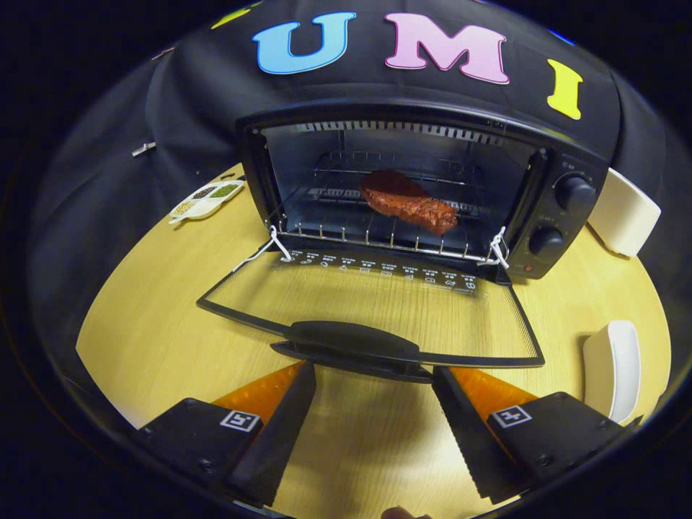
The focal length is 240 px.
Report the depth value at pixel (204, 135).
Answer: 58.3 centimeters
Pixel (308, 151) and pixel (275, 311): which one is nearer to the camera?
Answer: Pixel (275, 311)
Range to pixel (526, 207)?
Answer: 15.6 centimeters
I need to know which of pixel (422, 109) and pixel (362, 375) is farther from the camera.
Answer: Pixel (362, 375)
